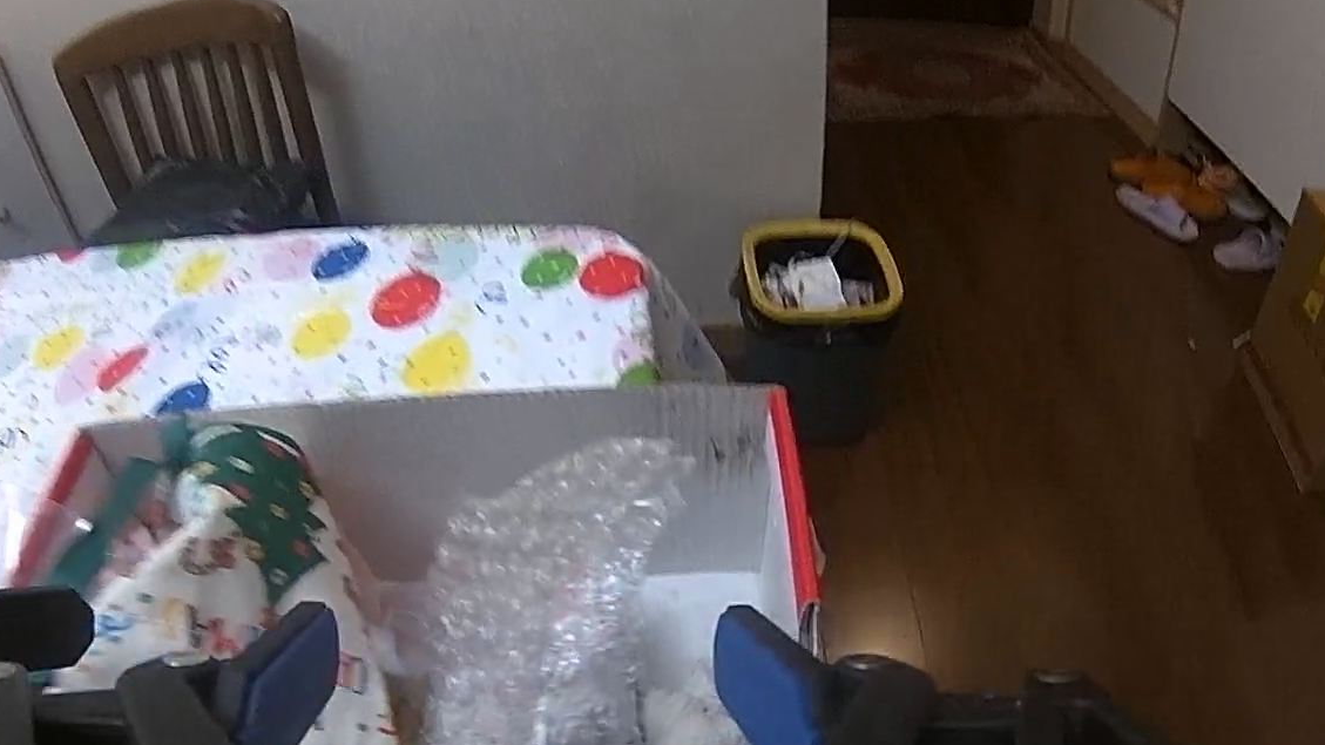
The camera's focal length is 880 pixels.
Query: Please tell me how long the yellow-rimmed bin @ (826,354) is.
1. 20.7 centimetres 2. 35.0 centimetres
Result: 2.
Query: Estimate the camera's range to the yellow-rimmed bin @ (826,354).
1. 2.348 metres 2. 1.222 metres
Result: 2.
